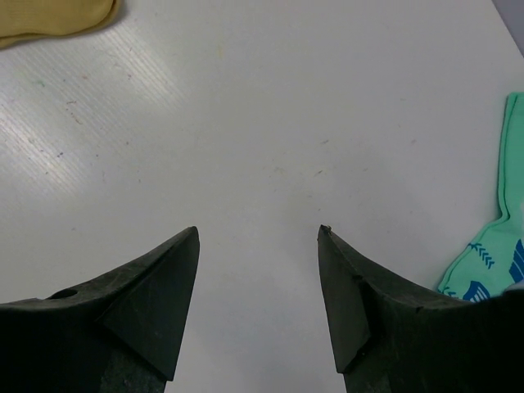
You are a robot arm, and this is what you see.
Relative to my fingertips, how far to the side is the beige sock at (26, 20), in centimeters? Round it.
22 cm to the left
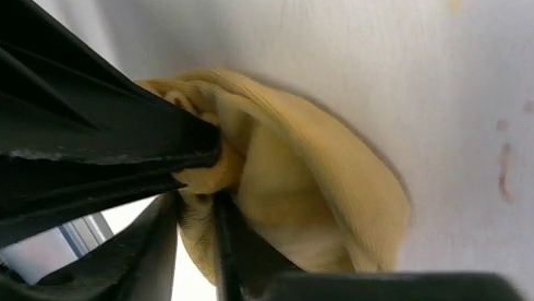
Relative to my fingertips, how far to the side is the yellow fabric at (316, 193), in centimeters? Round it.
3 cm to the right
